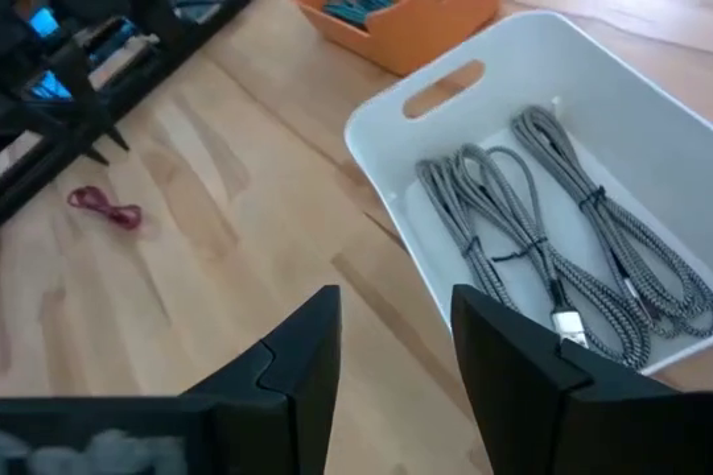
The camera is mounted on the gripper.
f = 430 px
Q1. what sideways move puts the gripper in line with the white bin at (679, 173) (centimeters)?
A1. right by 13.6 centimeters

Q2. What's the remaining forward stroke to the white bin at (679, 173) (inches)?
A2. about 4.0 inches

